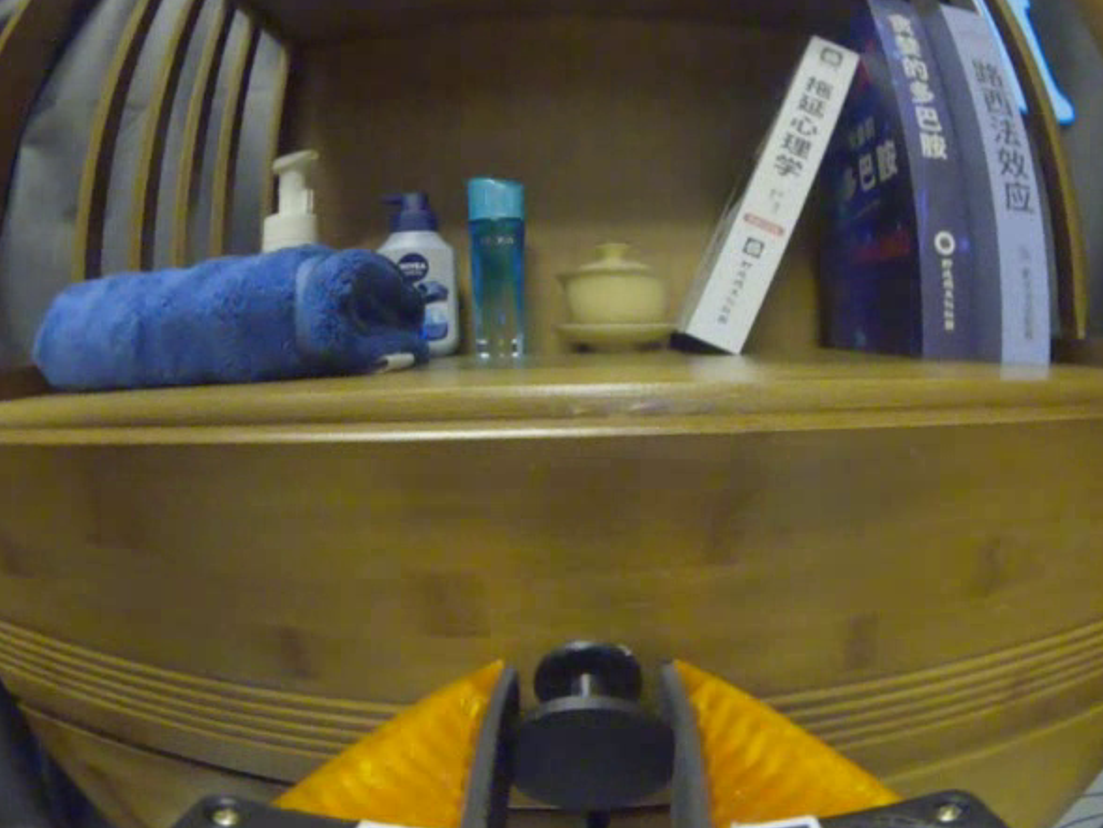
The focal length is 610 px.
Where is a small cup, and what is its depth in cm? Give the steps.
Pixel: (609, 289)
Opposite edges: (562, 284), (664, 281)
Apparent span = √((664 − 562)² + (284 − 281)²) = 102 px
Real span ≈ 6.6 cm
Distance = focal length × real span / apparent span = 610 × 6.6 / 102 = 39.5 cm
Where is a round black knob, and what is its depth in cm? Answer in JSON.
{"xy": [592, 739], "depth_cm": 11.1}
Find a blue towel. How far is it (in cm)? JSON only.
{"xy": [293, 313], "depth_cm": 20.6}
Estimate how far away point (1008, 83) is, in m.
0.227
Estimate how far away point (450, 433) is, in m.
0.132
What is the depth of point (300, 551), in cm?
13.4
